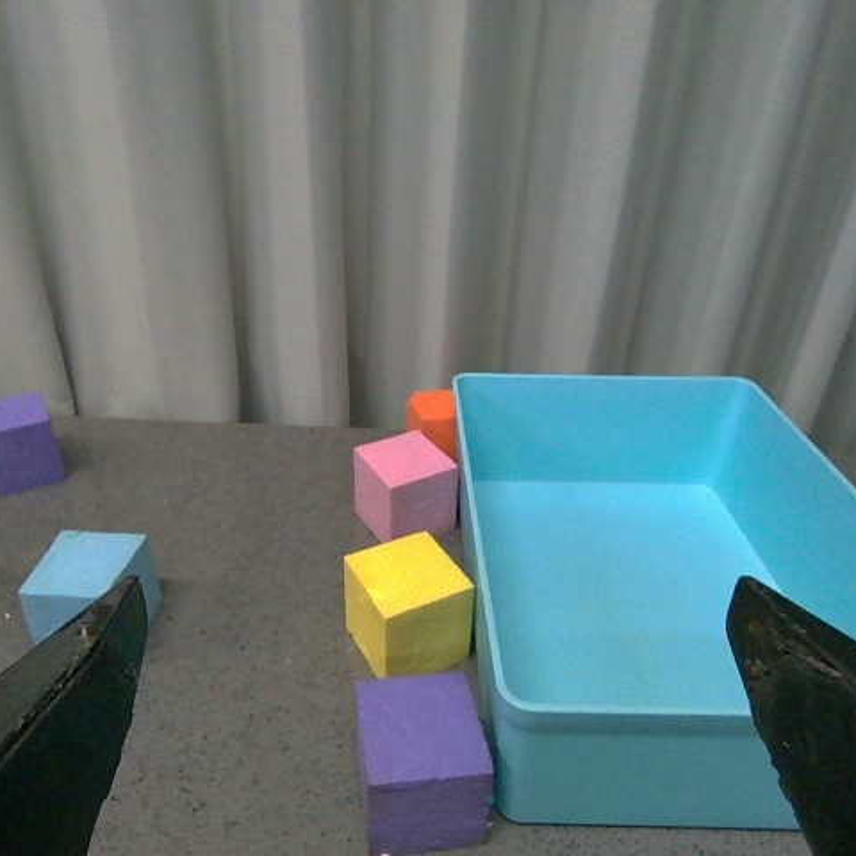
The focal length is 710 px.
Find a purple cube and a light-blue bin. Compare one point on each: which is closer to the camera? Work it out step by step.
Purple cube: pixel (425, 757), depth: about 32.2 cm
Light-blue bin: pixel (619, 500), depth: about 59.9 cm
Comparison: 32.2 < 59.9
Answer: purple cube
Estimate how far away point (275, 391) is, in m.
0.736
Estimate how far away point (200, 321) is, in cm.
67.1
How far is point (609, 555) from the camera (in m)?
0.536
